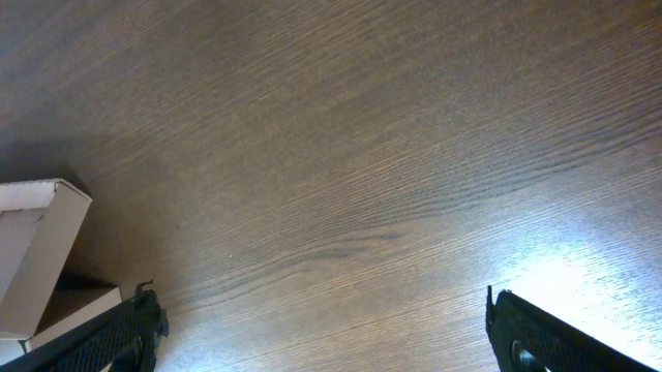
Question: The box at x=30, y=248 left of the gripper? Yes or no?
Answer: Yes

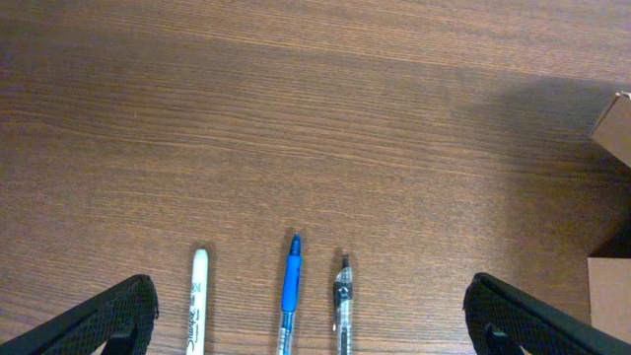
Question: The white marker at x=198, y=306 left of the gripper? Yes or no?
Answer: Yes

